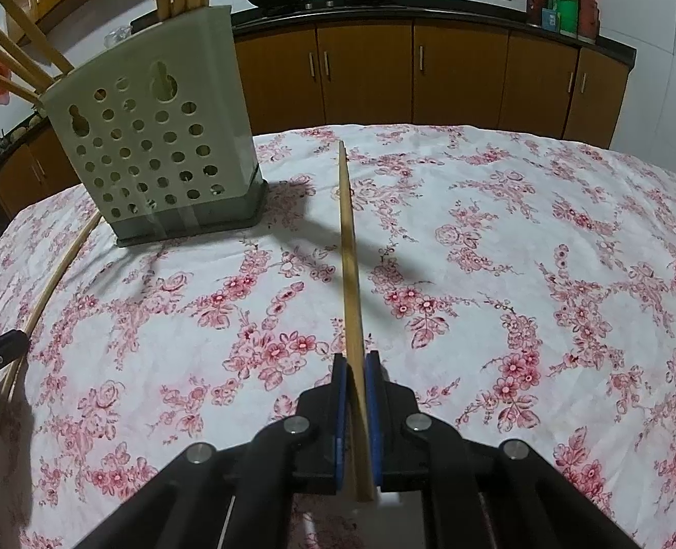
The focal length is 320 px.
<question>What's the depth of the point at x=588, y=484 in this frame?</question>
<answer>It's roughly 7.6 cm from the lens.</answer>
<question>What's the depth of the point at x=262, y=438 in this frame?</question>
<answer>It's roughly 6.9 cm from the lens.</answer>
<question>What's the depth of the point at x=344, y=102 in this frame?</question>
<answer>It's roughly 120.3 cm from the lens.</answer>
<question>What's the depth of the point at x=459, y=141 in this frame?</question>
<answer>It's roughly 27.5 cm from the lens.</answer>
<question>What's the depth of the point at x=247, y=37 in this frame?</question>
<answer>It's roughly 97.2 cm from the lens.</answer>
